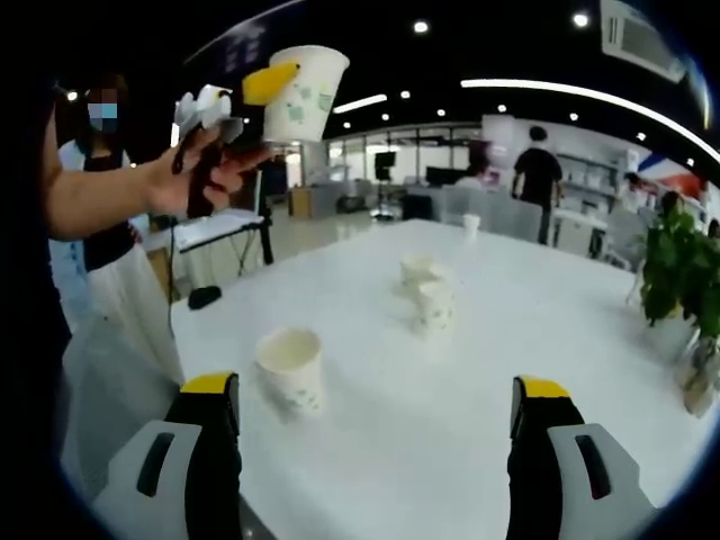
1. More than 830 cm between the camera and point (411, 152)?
no
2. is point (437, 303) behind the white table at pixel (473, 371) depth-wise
yes
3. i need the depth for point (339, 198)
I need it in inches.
Depth: 222.9 in.
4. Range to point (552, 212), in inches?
Maybe 72.9 in.
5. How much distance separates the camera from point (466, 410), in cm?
Depth: 24.1 cm.
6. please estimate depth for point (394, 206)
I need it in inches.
Roughly 220.2 in.
